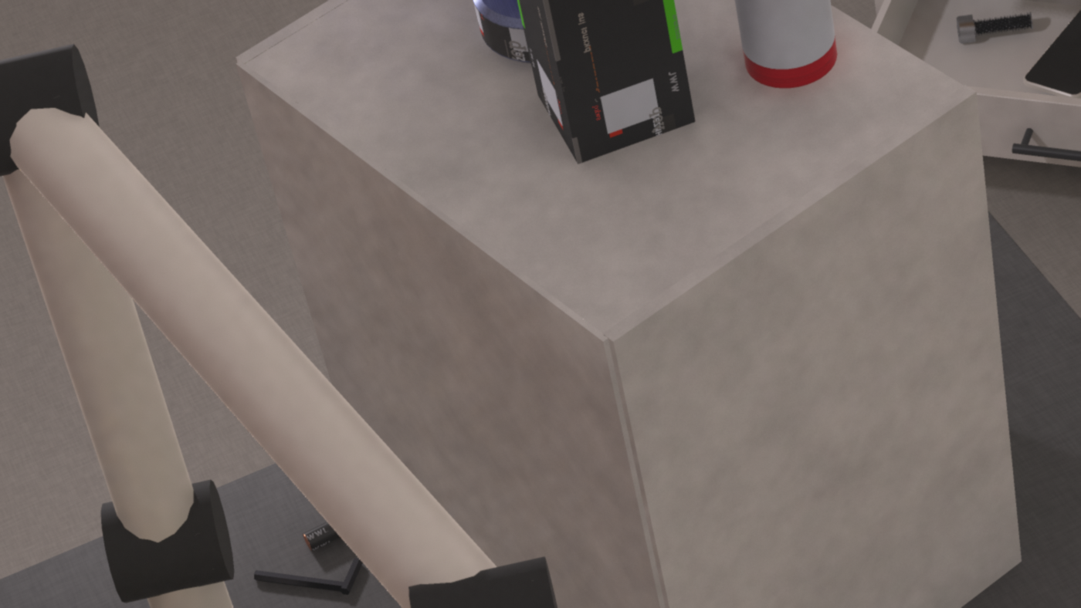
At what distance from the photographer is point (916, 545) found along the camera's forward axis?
2076mm

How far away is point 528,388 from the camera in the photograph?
1918 mm

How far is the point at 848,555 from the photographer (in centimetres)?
203.2

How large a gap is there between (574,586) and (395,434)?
192 mm

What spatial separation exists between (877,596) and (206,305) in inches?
21.71

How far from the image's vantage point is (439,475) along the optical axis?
2136mm

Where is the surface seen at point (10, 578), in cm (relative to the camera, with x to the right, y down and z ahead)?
(-37.8, 19.6, 231.0)

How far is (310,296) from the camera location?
2150 mm

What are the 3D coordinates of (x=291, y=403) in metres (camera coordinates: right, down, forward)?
(-0.130, 0.052, 1.697)

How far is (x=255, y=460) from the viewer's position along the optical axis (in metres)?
3.51

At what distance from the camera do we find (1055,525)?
218.3 centimetres

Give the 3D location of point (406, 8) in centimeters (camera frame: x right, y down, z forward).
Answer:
(-8.4, -18.6, 203.2)

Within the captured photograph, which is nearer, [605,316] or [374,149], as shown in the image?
[605,316]

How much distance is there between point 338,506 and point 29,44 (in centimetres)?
254.9

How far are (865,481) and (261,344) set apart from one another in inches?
18.06

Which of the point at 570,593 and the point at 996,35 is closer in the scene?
the point at 570,593

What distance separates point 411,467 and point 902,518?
340 mm

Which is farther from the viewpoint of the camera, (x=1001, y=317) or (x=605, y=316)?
(x=1001, y=317)

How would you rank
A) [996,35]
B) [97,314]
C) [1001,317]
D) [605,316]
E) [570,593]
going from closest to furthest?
1. [605,316]
2. [97,314]
3. [570,593]
4. [1001,317]
5. [996,35]

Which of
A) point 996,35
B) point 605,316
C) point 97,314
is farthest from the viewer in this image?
point 996,35

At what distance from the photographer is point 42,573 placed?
2308mm

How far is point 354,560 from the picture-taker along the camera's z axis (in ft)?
7.41

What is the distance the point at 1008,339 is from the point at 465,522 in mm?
438
